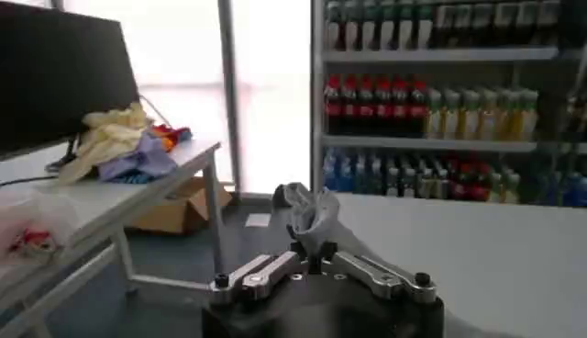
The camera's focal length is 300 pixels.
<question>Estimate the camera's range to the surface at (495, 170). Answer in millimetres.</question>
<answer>1368 millimetres or so.</answer>
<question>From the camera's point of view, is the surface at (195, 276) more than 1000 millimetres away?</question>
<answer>yes</answer>
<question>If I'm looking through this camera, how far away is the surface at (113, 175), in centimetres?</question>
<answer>Its depth is about 72.6 centimetres.</answer>
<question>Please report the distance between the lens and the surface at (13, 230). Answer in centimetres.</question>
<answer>That's 45.9 centimetres.</answer>
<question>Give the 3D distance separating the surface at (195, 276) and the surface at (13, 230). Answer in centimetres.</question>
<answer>Approximately 117.0 centimetres.</answer>
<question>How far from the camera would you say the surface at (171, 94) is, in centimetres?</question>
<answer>It's 214.5 centimetres away.</answer>
